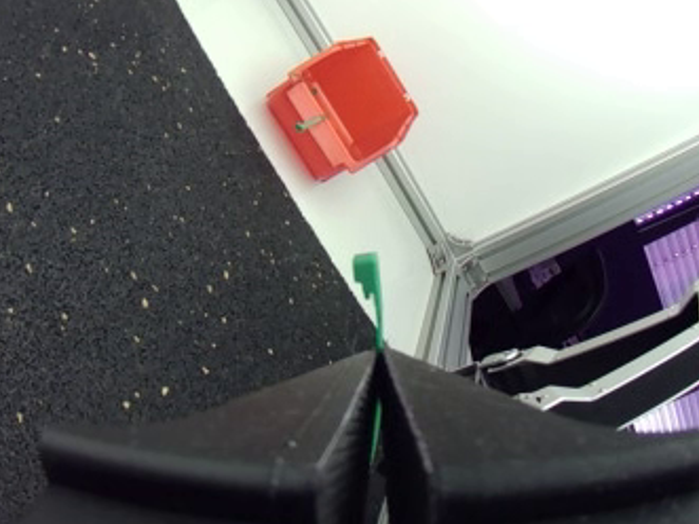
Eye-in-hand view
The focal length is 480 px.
Is the point at (x=611, y=189) at less than 47cm from the camera? No.
Can you see whether the point at (x=678, y=134) or the point at (x=220, y=20) is farther from the camera? The more distant is the point at (x=678, y=134).
If I drew a straight line from the point at (x=571, y=102) to the point at (x=611, y=189), how long would it be? They're about 17.0cm apart.
I'd like the distance from the camera to the point at (x=148, y=7). About 41.0cm.
Tell me the distance from the viewpoint to the point at (x=636, y=96). Close to 70.1cm.
Give me the depth of the point at (x=634, y=309). About 186.4cm.
